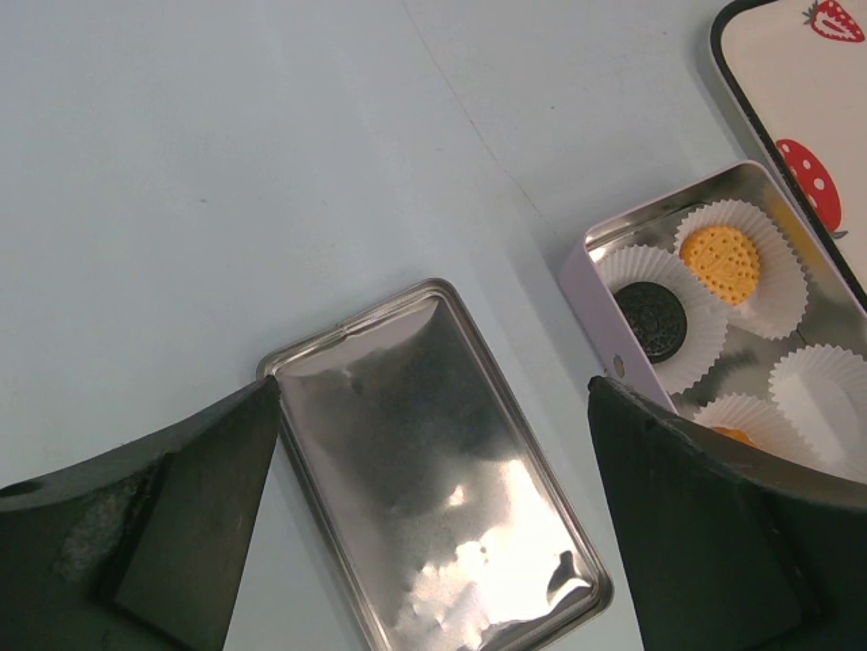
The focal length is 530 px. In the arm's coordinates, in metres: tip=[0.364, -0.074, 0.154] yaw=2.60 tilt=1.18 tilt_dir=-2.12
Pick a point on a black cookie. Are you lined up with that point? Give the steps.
Black cookie: pixel (654, 312)
Spot straight below the gripper: (431, 440)
Offset right in the picture ~ 0.126 m
Offset up in the picture ~ 0.069 m
Picture right, in the arm's axes = (cos(yaw), sin(yaw)) = (cos(2.60), sin(2.60)) = (-0.857, 0.516)
Picture up, in the arm's axes = (-sin(yaw), cos(yaw)) = (-0.516, -0.857)
Move = offset right * picture right + offset up * picture up = 0.126 * (-0.857, 0.516) + 0.069 * (-0.516, -0.857) = (-0.144, 0.006) m
Goal = tip + move = (0.364, -0.074) + (-0.144, 0.006) = (0.220, -0.068) m
Distance to move = sqrt((-0.144)**2 + 0.006**2) = 0.144 m
Lined up (within 0.02 m)? 0.144 >= 0.02, so no
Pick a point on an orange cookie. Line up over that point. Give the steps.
Orange cookie: pixel (721, 254)
Spot straight below the gripper: (431, 440)
Offset right in the picture ~ 0.166 m
Offset up in the picture ~ 0.101 m
Picture right, in the arm's axes = (cos(yaw), sin(yaw)) = (cos(2.60), sin(2.60)) = (-0.857, 0.516)
Picture up, in the arm's axes = (-sin(yaw), cos(yaw)) = (-0.516, -0.857)
Move = offset right * picture right + offset up * picture up = 0.166 * (-0.857, 0.516) + 0.101 * (-0.516, -0.857) = (-0.194, -0.001) m
Goal = tip + move = (0.364, -0.074) + (-0.194, -0.001) = (0.170, -0.075) m
Distance to move = sqrt((-0.194)**2 + (-0.001)**2) = 0.194 m
Lined up before moving (within 0.02 m)? 0.194 >= 0.02, so no
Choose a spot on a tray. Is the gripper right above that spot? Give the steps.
Tray: pixel (453, 535)
Spot straight below the gripper: (431, 440)
Offset right in the picture ~ 0.011 m
Offset up in the picture ~ -0.047 m
Picture right, in the arm's axes = (cos(yaw), sin(yaw)) = (cos(2.60), sin(2.60)) = (-0.857, 0.516)
Picture up, in the arm's axes = (-sin(yaw), cos(yaw)) = (-0.516, -0.857)
Move = offset right * picture right + offset up * picture up = 0.011 * (-0.857, 0.516) + (-0.047) * (-0.516, -0.857) = (0.015, 0.046) m
Goal = tip + move = (0.364, -0.074) + (0.015, 0.046) = (0.379, -0.028) m
Distance to move = sqrt(0.015**2 + 0.046**2) = 0.048 m
Lined up (within 0.02 m)? 0.048 >= 0.02, so no
